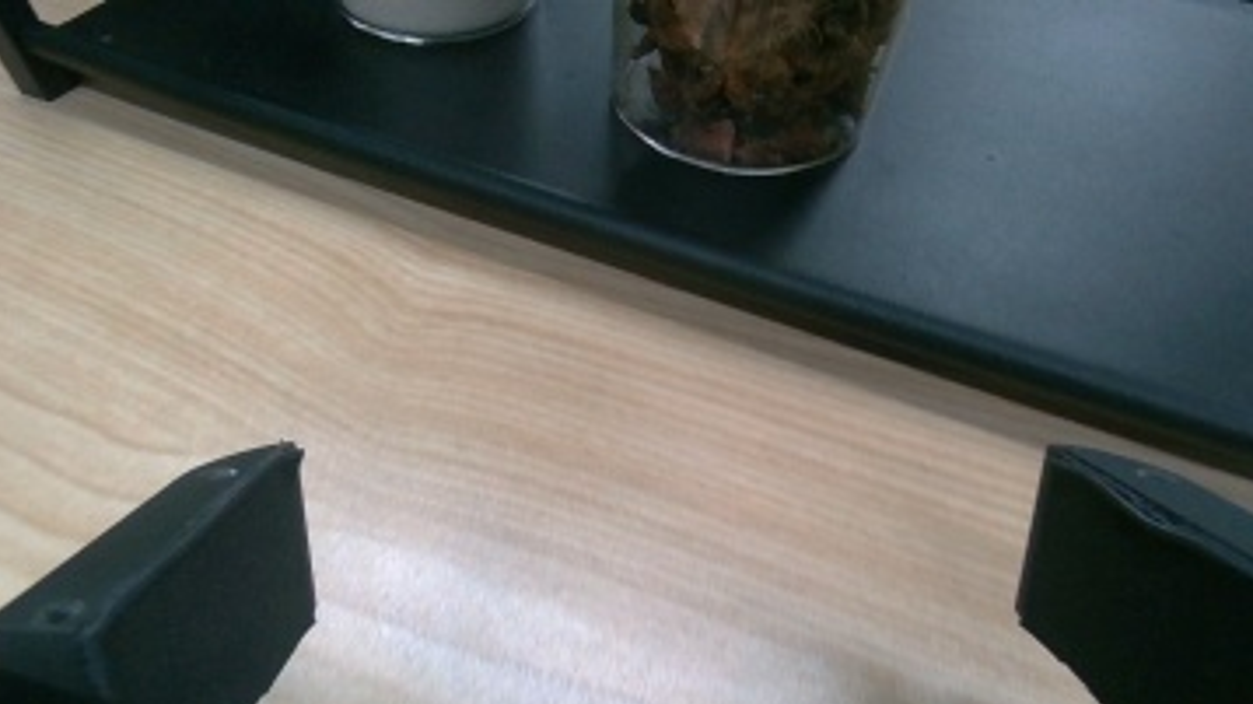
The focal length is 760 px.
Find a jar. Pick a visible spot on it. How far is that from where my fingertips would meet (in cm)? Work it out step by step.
Where the fingertips would meet: at (660, 464), depth: about 11.2 cm
Jar: at (743, 75), depth: about 15.7 cm
Forward = object depth - fingertip depth = 15.7 - 11.2 = 4.5 cm
Right of the fingertips: about 2.1 cm
Down from the fingertips: about -7.8 cm
Distance = sqrt(forward^2 + right^2 + down^2) = sqrt(4.5^2 + 2.1^2 + (-7.8)^2) = 9.2 cm
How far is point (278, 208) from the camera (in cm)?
17.4
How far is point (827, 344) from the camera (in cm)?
15.3
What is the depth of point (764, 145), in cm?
16.7
